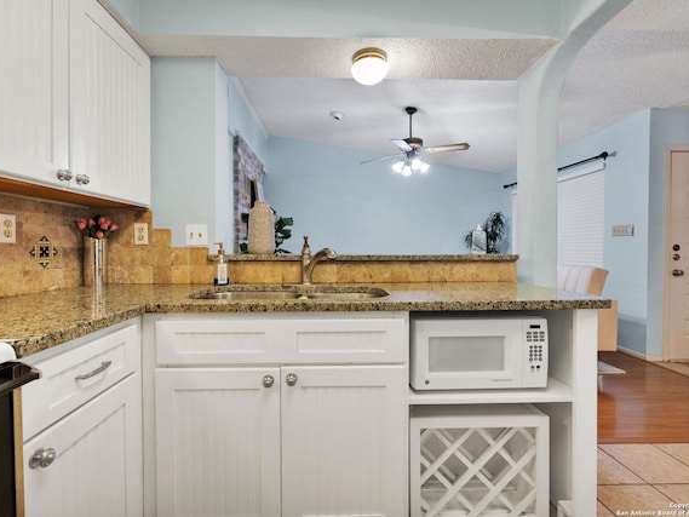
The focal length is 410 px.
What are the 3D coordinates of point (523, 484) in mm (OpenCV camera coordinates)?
(654, 829, 1509)

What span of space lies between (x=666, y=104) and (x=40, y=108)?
4.68 metres

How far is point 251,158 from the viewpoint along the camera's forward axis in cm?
435

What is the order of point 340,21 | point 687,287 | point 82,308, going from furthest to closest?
point 687,287 → point 340,21 → point 82,308

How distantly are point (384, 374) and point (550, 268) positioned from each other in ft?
3.88

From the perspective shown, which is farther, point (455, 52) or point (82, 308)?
point (455, 52)

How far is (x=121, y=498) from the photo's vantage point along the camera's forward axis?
120 centimetres

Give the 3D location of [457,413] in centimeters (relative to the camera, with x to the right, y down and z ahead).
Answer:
(40, 55, 146)

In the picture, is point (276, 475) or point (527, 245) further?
point (527, 245)

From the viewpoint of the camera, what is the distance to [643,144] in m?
3.93

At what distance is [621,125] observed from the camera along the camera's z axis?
13.8 feet

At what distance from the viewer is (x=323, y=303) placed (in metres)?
1.36

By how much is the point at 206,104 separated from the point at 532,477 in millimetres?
2116

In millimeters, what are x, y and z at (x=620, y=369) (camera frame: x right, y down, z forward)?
(2319, 937, 3493)

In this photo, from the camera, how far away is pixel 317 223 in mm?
6007

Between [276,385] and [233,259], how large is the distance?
2.80ft

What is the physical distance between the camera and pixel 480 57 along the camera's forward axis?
79.8 inches

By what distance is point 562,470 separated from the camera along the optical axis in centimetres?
150

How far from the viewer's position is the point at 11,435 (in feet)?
2.39

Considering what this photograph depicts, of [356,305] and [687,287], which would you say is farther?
[687,287]

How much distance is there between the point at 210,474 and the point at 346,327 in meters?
0.67

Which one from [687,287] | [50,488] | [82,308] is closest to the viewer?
[50,488]

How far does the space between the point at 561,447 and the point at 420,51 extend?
179 centimetres
